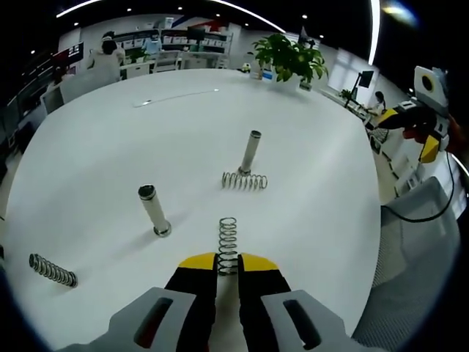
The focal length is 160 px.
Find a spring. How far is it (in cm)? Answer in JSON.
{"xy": [228, 237], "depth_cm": 13.4}
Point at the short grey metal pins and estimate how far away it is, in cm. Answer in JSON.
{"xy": [154, 211], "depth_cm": 9.7}
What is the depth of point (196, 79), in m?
0.571
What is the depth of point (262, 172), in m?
0.203
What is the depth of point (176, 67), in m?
2.153
